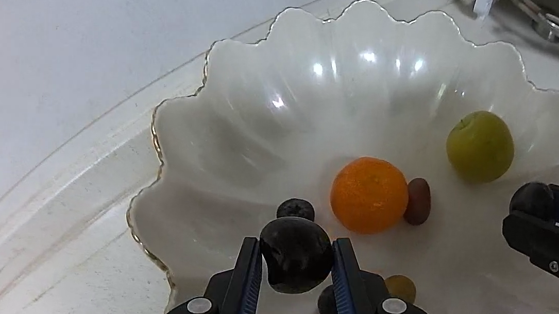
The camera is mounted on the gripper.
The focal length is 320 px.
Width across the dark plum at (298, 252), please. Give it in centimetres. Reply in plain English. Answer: A gripper closing on the dark plum at (298, 252) needs an opening of about 2.5 cm.
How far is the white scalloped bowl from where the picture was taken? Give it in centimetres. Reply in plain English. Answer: From where the picture was taken, the white scalloped bowl is about 22.6 cm away.
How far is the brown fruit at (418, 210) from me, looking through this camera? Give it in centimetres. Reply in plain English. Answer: From where the picture was taken, the brown fruit at (418, 210) is about 18.2 cm away.
